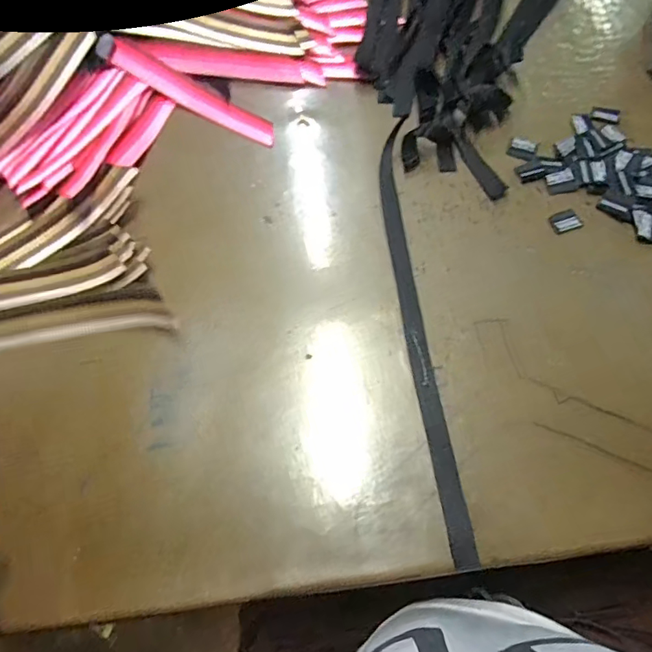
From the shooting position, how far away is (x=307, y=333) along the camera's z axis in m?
0.385

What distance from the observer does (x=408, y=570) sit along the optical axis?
1.051 feet

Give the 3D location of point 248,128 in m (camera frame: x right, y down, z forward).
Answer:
(-0.072, -0.184, 0.460)

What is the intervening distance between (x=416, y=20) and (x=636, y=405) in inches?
16.05

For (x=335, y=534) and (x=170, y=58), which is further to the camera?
(x=170, y=58)

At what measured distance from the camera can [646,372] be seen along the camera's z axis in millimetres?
365

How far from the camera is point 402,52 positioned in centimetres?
47.9

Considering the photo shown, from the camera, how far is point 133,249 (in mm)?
389

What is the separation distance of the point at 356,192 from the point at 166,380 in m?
0.222

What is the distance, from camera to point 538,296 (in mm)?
389

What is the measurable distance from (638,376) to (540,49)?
0.336 metres

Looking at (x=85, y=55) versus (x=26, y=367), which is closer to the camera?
(x=26, y=367)

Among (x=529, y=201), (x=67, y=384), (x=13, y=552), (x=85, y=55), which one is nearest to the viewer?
(x=13, y=552)

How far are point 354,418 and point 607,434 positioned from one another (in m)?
0.179

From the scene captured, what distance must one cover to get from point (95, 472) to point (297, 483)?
14.5 cm

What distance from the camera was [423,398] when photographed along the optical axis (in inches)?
14.20

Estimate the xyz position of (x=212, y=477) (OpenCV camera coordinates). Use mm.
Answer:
(-80, 107, 350)

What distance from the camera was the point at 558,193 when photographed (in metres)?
0.424

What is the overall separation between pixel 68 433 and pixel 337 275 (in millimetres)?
237

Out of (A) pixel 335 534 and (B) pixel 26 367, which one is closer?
(A) pixel 335 534

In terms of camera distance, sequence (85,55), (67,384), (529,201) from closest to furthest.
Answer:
(67,384) → (529,201) → (85,55)

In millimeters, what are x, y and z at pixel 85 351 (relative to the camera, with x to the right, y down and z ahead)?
(-189, 20, 389)

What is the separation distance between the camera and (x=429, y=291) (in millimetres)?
390
